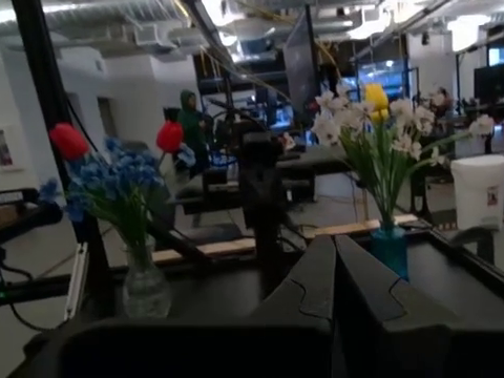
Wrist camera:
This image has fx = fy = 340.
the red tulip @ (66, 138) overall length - 4.8 cm
